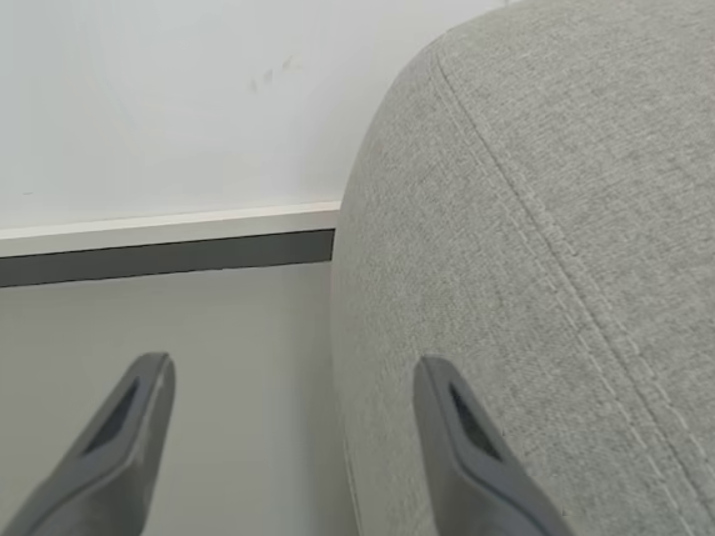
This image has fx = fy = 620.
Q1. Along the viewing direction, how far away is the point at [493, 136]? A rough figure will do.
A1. The point at [493, 136] sits about 0.21 metres away.

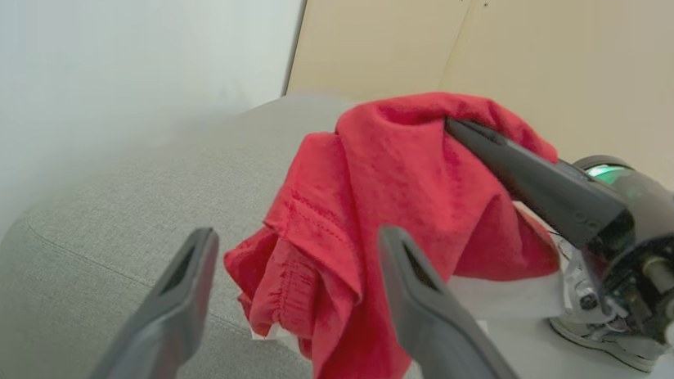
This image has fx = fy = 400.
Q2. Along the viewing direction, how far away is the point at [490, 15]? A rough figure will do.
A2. The point at [490, 15] sits about 1.51 metres away.

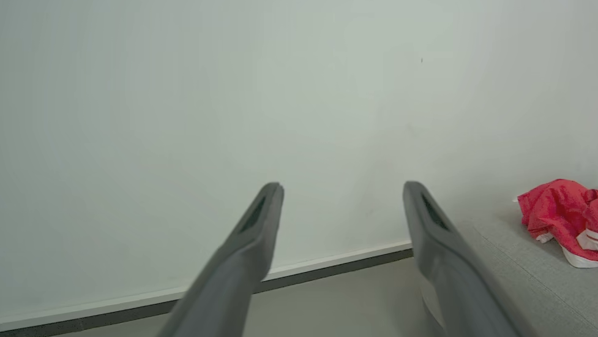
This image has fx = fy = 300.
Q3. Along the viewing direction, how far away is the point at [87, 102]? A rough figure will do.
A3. The point at [87, 102] sits about 0.49 metres away.

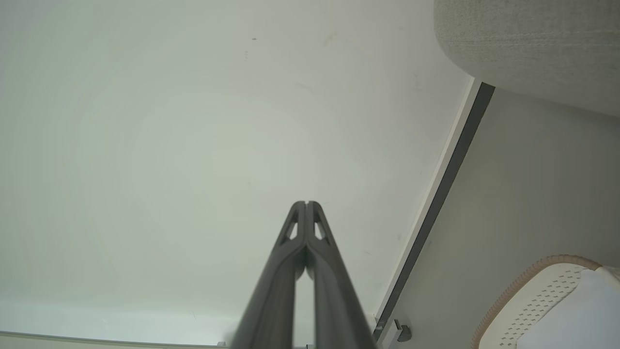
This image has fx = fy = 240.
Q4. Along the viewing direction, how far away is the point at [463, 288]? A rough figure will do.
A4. The point at [463, 288] sits about 0.65 metres away.

